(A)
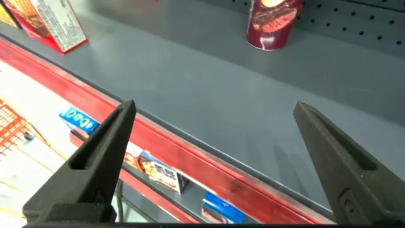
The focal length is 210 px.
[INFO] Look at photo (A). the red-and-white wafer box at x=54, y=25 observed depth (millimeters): 298
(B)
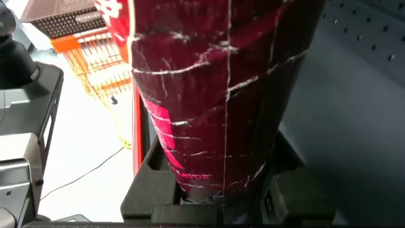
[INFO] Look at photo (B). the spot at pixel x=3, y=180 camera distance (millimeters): 315
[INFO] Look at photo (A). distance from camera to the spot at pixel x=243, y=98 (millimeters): 292
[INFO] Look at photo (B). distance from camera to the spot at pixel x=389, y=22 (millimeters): 145
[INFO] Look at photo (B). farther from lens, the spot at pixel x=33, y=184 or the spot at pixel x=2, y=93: spot at pixel x=2, y=93
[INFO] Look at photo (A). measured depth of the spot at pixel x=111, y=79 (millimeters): 303
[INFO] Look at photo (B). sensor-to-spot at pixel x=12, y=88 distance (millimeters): 410
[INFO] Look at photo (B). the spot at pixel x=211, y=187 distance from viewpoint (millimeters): 78
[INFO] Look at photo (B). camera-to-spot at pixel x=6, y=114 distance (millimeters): 386
